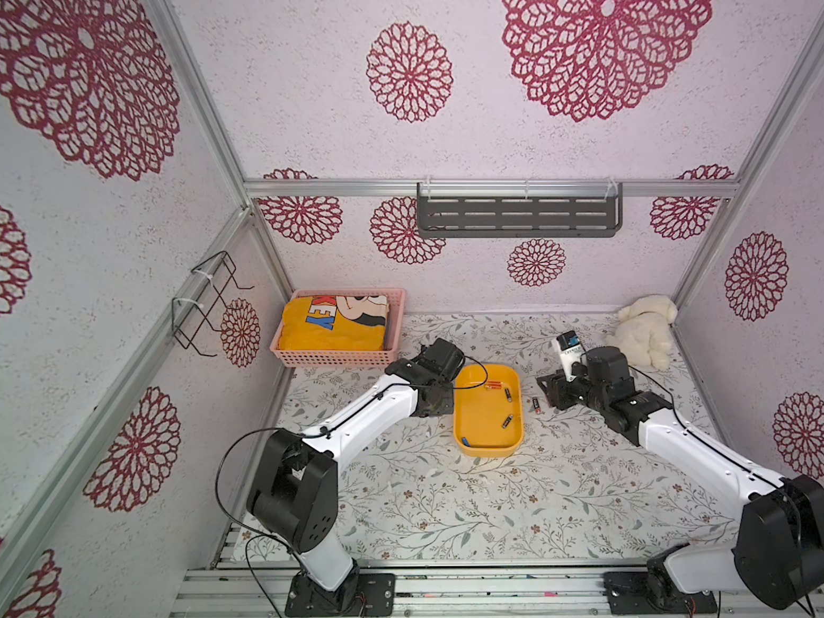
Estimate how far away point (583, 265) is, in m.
1.160
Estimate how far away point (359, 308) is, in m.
1.162
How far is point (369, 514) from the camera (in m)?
0.856
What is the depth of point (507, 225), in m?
0.962
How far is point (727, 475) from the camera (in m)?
0.478
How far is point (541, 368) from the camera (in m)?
1.117
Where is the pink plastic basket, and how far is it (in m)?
(317, 327), 1.089 m
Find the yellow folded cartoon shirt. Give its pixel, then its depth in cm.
(359, 322), 112.6 cm
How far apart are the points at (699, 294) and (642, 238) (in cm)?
25.9
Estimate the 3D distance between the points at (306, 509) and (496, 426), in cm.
60.2
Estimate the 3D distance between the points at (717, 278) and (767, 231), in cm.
19.5
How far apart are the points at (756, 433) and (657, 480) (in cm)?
26.7
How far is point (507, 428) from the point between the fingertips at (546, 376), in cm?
19.8
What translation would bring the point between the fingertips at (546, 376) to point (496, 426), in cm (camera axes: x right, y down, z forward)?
-10.0, 13.4, 12.6
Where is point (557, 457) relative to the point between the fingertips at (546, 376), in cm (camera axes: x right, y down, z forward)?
4.2, 19.9, 7.8
